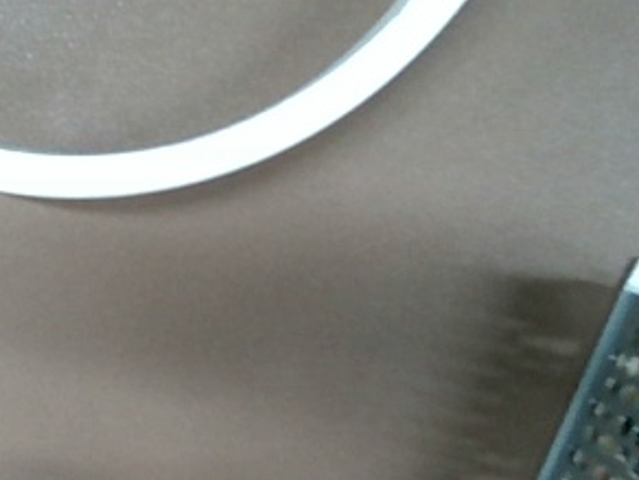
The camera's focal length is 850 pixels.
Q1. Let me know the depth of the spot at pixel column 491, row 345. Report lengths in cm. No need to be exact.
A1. approximately 18 centimetres

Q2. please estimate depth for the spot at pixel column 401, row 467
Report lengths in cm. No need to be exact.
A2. approximately 18 centimetres

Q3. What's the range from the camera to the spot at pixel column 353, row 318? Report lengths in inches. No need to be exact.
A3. approximately 7 inches

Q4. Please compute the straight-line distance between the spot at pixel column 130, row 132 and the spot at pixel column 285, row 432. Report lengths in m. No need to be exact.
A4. approximately 0.07 metres

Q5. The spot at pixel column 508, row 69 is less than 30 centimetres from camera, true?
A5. yes

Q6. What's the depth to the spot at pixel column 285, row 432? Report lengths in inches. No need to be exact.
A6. approximately 7 inches

